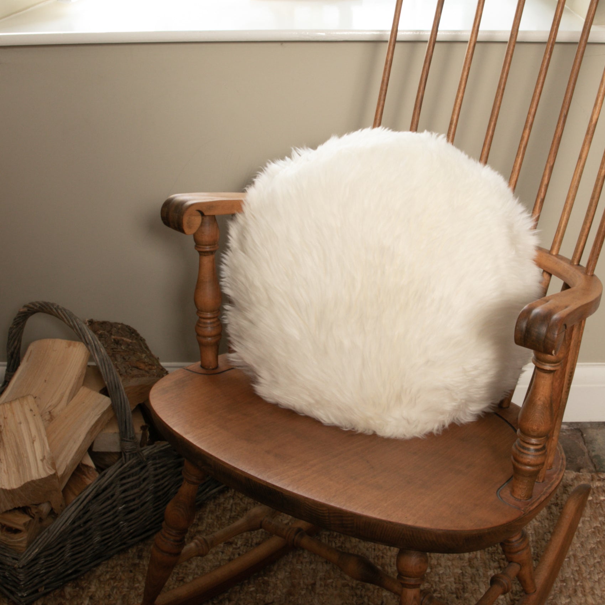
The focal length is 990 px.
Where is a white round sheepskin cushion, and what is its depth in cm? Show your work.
Pixel: (380, 283)
Edges: (224, 259), (535, 297)
Apparent span = sqrt((535 - 224)^2 + (297 - 259)^2) = 313 px
Real span: about 39.1 cm
Depth = focal length * real span / apparent span = 990 * 39.1 / 313 = 123.7 cm
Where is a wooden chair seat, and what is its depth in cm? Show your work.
Pixel: (352, 466)
Edges: (155, 416), (535, 513)
Apparent span = sqrt((535 - 155)^2 + (513 - 416)^2) = 392 px
Real span: about 46.6 cm
Depth = focal length * real span / apparent span = 990 * 46.6 / 392 = 117.7 cm
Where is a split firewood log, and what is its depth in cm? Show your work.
Pixel: (77, 429)
Edges: (60, 487), (96, 392)
Apparent span = sqrt((96 - 60)^2 + (487 - 392)^2) = 102 px
Real span: about 15.0 cm
Depth = focal length * real span / apparent span = 990 * 15.0 / 102 = 145.6 cm
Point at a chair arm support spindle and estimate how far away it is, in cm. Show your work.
Pixel: (205, 245)
Edges: (200, 193), (211, 369)
Apparent span = sqrt((211 - 200)^2 + (369 - 193)^2) = 176 px
Real span: about 23.2 cm
Depth = focal length * real span / apparent span = 990 * 23.2 / 176 = 130.5 cm
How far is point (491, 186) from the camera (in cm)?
128.0
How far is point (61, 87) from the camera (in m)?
1.57
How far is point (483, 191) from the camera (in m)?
1.27
